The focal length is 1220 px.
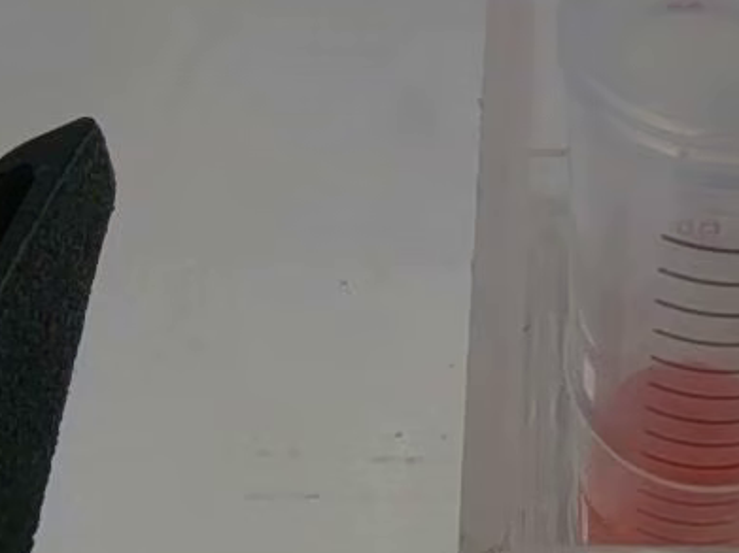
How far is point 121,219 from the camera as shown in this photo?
0.805 feet

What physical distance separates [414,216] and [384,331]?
2.5 centimetres

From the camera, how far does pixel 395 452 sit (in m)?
0.215

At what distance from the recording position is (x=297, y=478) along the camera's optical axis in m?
0.216

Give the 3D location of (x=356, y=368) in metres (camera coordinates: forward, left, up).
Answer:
(0.223, 0.002, -0.016)

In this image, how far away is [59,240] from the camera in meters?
0.111

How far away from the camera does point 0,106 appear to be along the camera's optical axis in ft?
0.862

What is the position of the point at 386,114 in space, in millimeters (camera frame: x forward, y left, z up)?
(248, -4, 33)

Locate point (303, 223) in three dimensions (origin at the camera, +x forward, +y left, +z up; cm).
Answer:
(23.9, 1.2, 1.1)

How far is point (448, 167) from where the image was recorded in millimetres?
240

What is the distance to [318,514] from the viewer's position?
212mm

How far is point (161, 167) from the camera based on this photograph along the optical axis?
0.819 feet

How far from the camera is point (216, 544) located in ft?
0.698
